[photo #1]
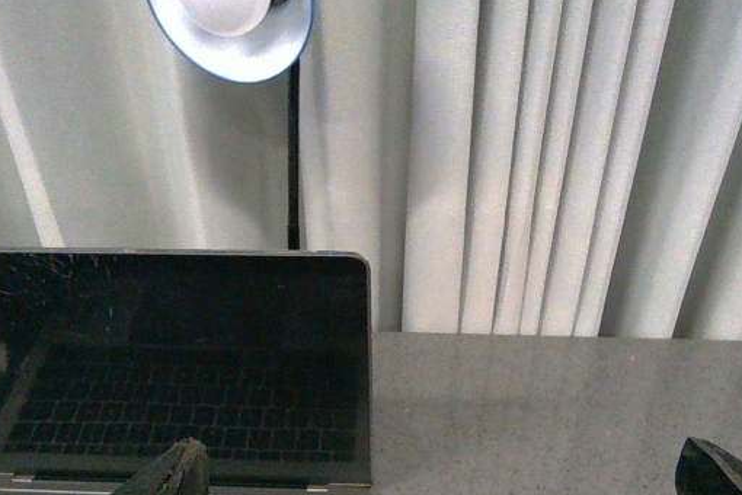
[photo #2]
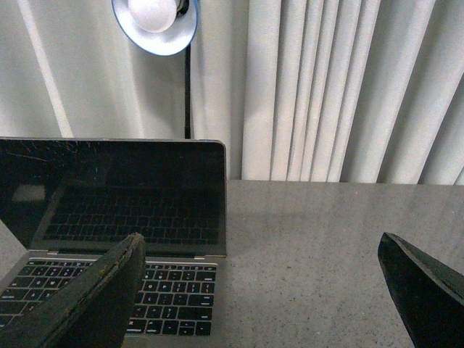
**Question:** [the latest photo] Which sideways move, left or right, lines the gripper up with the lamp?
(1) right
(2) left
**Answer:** 2

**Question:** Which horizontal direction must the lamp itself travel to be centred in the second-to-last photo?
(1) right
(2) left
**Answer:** 1

